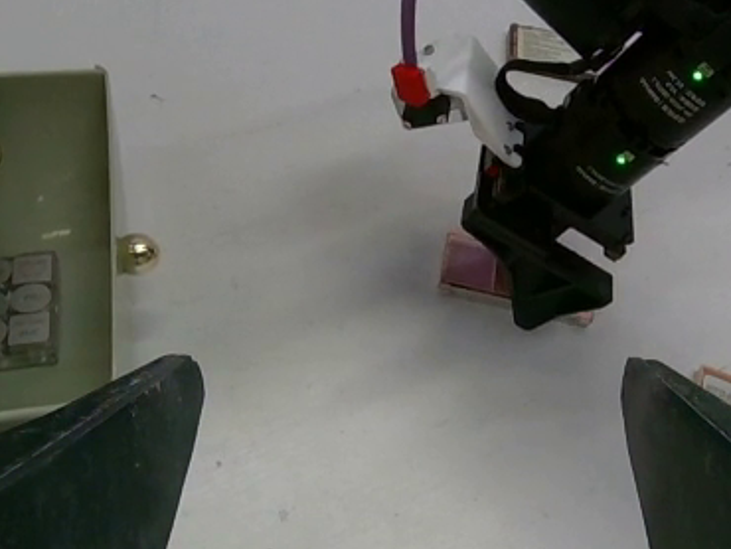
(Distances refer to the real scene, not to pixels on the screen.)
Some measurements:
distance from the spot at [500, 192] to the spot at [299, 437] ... 17.5cm.
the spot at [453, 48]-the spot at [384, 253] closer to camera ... The spot at [453, 48].
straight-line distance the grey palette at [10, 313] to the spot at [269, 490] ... 15.8cm.
